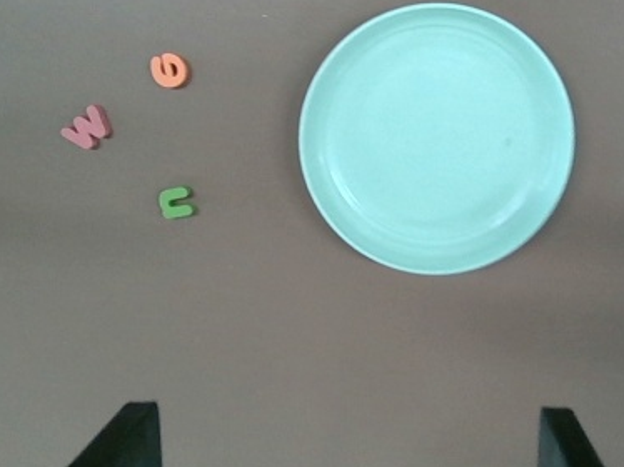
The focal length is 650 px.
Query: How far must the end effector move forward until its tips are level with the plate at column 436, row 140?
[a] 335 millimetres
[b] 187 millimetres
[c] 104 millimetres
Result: [a]
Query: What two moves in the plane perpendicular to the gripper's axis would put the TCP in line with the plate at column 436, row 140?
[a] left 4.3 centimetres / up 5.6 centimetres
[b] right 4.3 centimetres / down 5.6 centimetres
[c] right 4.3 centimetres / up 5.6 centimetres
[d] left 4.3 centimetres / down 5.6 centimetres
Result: [c]
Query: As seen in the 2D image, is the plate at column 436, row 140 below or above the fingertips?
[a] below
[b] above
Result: [b]
